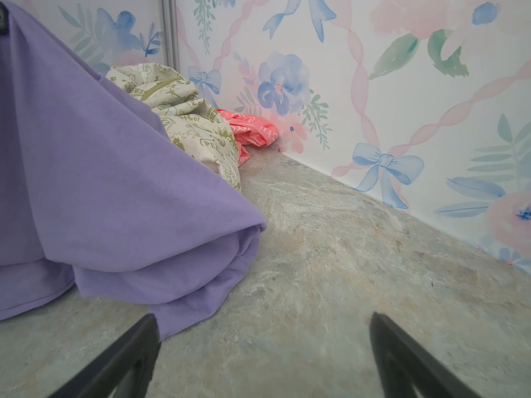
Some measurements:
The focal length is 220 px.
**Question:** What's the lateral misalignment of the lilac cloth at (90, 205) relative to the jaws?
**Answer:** Left by 14.5 centimeters.

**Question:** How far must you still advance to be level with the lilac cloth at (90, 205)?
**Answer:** Around 10.7 centimeters.

